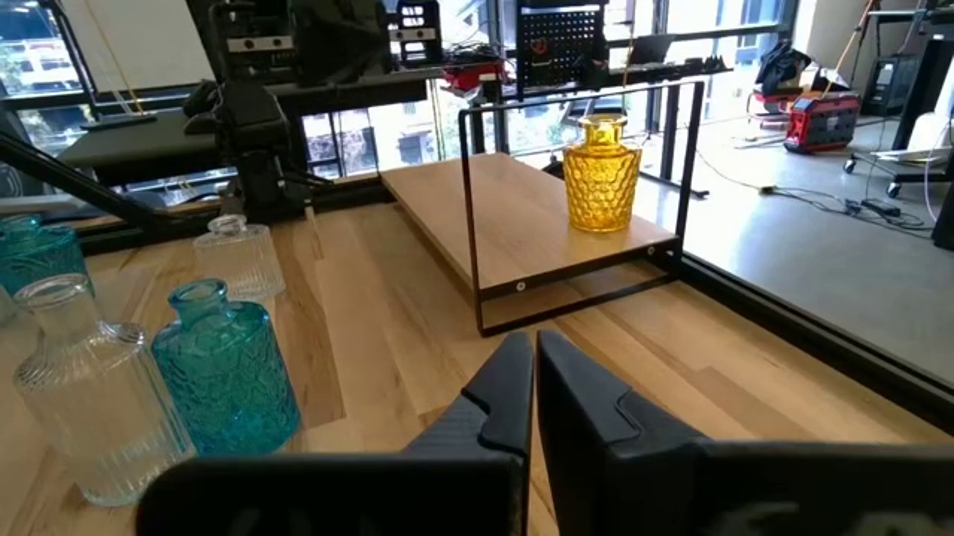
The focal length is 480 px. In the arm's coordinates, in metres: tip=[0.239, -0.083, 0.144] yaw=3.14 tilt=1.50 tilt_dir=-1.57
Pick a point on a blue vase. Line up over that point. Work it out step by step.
Blue vase: pixel (216, 355)
Where the gripper would land: below the picture
Offset right in the picture ≈ -0.164 m
Offset up in the picture ≈ 0.129 m
Picture right, in the arm's axes = (cos(yaw), sin(yaw)) = (cos(3.14), sin(3.14)) = (-1.000, 0.002)
Picture up, in the arm's axes = (-sin(yaw), cos(yaw)) = (-0.002, -1.000)
Move = offset right * picture right + offset up * picture up = -0.164 * (-1.000, 0.002) + 0.129 * (-0.002, -1.000) = (0.164, -0.129) m
New position = tip + move = (0.239, -0.083) + (0.164, -0.129) = (0.403, -0.212) m
Distance to move = sqrt(0.164^2 + (-0.129)^2) = 0.209 m
Lined up before the move (within 0.02 m)? 0.209 >= 0.02, so no
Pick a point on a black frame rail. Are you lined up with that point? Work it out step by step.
Black frame rail: pixel (664, 252)
Where the gripper would land: below the picture
Offset right in the picture ≈ 0.155 m
Offset up in the picture ≈ 0.343 m
Picture right, in the arm's axes = (cos(yaw), sin(yaw)) = (cos(3.14), sin(3.14)) = (-1.000, 0.002)
Picture up, in the arm's axes = (-sin(yaw), cos(yaw)) = (-0.002, -1.000)
Move = offset right * picture right + offset up * picture up = 0.155 * (-1.000, 0.002) + 0.343 * (-0.002, -1.000) = (-0.156, -0.343) m
New position = tip + move = (0.239, -0.083) + (-0.156, -0.343) = (0.083, -0.426) m
Distance to move = sqrt((-0.156)^2 + (-0.343)^2) = 0.377 m
Lined up (within 0.02 m)? 0.377 >= 0.02, so no
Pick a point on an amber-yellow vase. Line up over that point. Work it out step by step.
Amber-yellow vase: pixel (601, 163)
Where the gripper would land: below the picture
Offset right in the picture ≈ 0.089 m
Offset up in the picture ≈ 0.337 m
Picture right, in the arm's axes = (cos(yaw), sin(yaw)) = (cos(3.14), sin(3.14)) = (-1.000, 0.002)
Picture up, in the arm's axes = (-sin(yaw), cos(yaw)) = (-0.002, -1.000)
Move = offset right * picture right + offset up * picture up = 0.089 * (-1.000, 0.002) + 0.337 * (-0.002, -1.000) = (-0.090, -0.337) m
New position = tip + move = (0.239, -0.083) + (-0.090, -0.337) = (0.149, -0.420) m
Distance to move = sqrt((-0.090)^2 + (-0.337)^2) = 0.349 m
Lined up before the move (within 0.02 m)? 0.349 >= 0.02, so no
